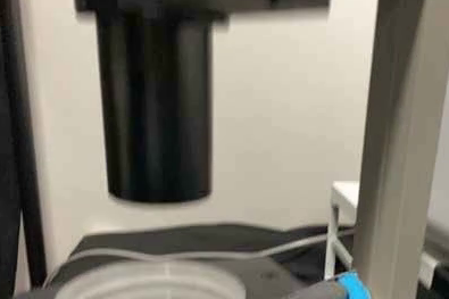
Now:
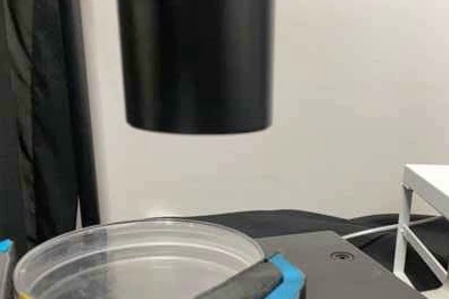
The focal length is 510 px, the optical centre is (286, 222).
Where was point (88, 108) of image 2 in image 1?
[30, 128]
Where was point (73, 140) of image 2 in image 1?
[15, 158]
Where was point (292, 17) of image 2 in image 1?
[228, 44]
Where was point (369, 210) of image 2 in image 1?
[302, 221]
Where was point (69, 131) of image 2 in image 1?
[11, 150]
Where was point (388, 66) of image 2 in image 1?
[317, 90]
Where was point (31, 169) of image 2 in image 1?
out of view
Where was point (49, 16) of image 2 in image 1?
out of view
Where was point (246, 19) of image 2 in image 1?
[189, 128]
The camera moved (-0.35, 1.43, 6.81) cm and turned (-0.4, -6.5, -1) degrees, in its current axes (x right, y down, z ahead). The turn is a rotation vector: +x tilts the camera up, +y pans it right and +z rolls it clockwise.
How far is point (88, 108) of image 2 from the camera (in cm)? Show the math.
In image 1: (30, 128)
Lens distortion: small
Corrected for the turn = (30, 128) rotated by (0.4, 6.5, 1) degrees = (100, 125)
Disparity in y = 125 - 108 = 17 px
Pixels from centre = 125 - 222 = -97 px
Depth = (focal length × move down - pixels from centre × move ahead) / disparity = (510 × 1.43 - (-97) × 6.81) / 17 = (729.3 - (-660.57)) / 17 = 1389.87 / 17 = 81.8 cm
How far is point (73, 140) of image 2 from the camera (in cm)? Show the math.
In image 1: (15, 158)
Lens distortion: small
Corrected for the turn = (15, 158) rotated by (0.4, 6.5, 1) degrees = (86, 154)
Disparity in y = 154 - 140 = 14 px
Pixels from centre = 154 - 222 = -68 px
Depth = (focal length × move down - pixels from centre × move ahead) / disparity = (510 × 1.43 - (-68) × 6.81) / 14 = (729.3 - (-463.08)) / 14 = 1192.38 / 14 = 85.2 cm
